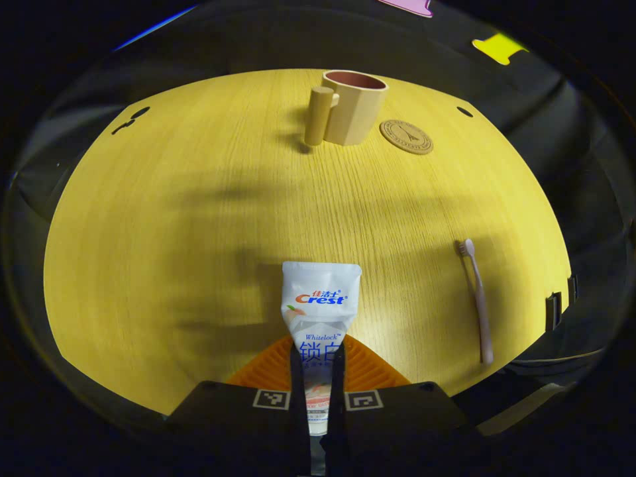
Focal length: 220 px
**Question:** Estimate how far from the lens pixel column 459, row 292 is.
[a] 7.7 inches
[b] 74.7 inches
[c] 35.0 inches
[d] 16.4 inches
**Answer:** [a] 7.7 inches

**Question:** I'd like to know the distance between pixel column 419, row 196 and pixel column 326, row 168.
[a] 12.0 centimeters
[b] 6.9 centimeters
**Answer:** [a] 12.0 centimeters

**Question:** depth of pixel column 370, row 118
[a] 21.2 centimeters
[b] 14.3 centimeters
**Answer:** [a] 21.2 centimeters

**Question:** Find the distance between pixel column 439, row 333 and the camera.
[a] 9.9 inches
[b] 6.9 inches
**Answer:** [b] 6.9 inches

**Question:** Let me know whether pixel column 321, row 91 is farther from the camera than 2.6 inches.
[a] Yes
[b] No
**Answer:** [a] Yes

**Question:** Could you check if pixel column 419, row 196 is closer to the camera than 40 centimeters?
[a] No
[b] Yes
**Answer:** [b] Yes

